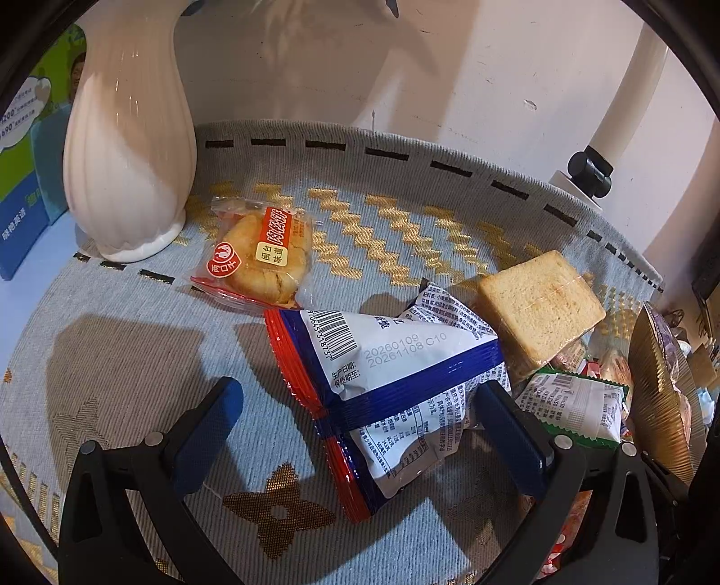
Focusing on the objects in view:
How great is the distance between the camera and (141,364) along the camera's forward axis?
102 millimetres

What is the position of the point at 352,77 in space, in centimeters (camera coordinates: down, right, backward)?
(-17.1, -0.4, -16.3)

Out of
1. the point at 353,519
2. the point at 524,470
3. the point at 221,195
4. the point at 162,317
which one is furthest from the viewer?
the point at 221,195

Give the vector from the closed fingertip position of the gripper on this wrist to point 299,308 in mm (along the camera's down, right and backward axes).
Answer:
(-30, -32, -17)

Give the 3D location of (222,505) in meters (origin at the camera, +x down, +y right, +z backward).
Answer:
(0.081, -0.054, -0.077)

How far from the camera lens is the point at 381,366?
0.099 meters

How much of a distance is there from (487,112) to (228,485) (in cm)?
29.2

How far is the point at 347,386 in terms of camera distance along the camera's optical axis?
9.9 cm

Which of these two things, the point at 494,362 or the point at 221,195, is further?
the point at 221,195

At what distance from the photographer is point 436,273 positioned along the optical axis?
0.593ft

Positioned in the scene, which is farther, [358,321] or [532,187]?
[532,187]

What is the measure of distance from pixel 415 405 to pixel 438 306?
0.050 m

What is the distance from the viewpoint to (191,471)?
61 mm

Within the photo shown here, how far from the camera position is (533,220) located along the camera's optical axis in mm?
155

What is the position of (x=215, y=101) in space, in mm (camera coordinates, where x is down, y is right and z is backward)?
(-171, -123, -170)

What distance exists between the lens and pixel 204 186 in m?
0.177

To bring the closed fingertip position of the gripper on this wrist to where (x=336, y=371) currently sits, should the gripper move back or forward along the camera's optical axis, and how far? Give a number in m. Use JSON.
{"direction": "back", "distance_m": 0.027}

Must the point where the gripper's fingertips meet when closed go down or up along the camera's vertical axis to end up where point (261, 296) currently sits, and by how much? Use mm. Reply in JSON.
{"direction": "up", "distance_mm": 36}

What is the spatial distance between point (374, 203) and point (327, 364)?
4.68 inches

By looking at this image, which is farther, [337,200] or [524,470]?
[337,200]

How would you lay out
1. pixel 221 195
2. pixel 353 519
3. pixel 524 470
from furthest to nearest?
pixel 221 195 → pixel 353 519 → pixel 524 470

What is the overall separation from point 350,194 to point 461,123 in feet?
0.383

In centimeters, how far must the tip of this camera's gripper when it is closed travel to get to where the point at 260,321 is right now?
5.7

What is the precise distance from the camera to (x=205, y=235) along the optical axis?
0.166 metres

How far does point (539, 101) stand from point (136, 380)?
33.8 centimetres

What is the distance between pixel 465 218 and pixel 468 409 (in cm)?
13.1

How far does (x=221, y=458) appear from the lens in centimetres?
9.1
